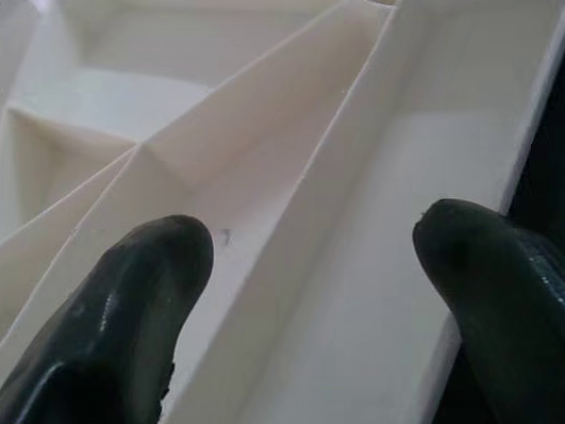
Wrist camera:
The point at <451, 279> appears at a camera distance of 88 mm.
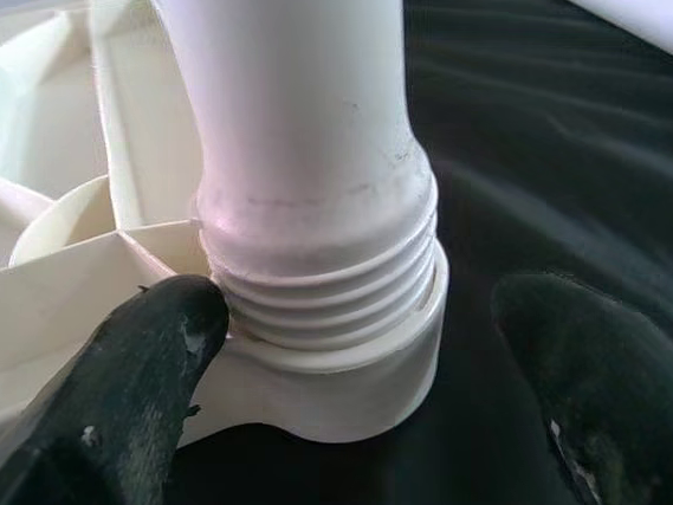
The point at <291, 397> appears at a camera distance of 105 mm.
